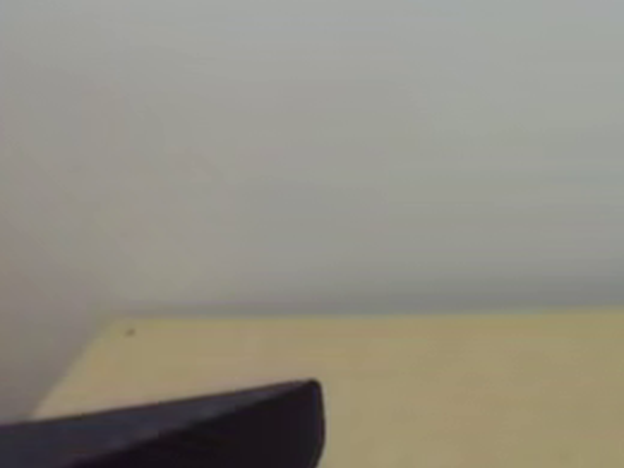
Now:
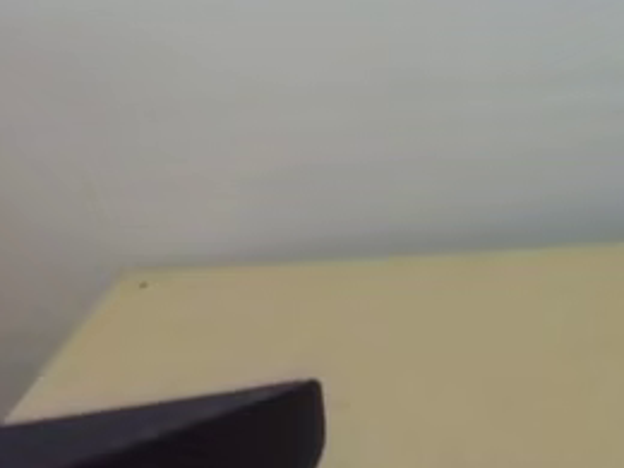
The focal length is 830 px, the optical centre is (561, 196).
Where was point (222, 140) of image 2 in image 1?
[225, 189]
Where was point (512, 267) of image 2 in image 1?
[498, 326]
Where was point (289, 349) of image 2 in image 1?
hidden
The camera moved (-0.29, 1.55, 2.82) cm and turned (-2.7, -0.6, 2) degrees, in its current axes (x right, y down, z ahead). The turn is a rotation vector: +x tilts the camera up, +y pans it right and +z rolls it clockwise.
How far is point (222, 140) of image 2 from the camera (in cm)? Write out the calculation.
Same point in image 1: (225, 189)
Lens distortion: too large to triangulate
Estimated depth: about 55.2 cm
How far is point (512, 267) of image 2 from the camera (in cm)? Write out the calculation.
Same point in image 1: (498, 326)
Lens distortion: small
Corrected for the turn = (498, 326) rotated by (2.7, 0.6, -2) degrees = (511, 288)
Disparity in y = 288 - 267 = 21 px
Pixels from centre = 288 - 196 = 92 px
Depth = (focal length * move down - pixels from centre * move ahead) / disparity = (830 * 1.55 - 92 * 2.82) / 21 = (1286.5 - 259.44) / 21 = 1027.06 / 21 = 48.9 cm
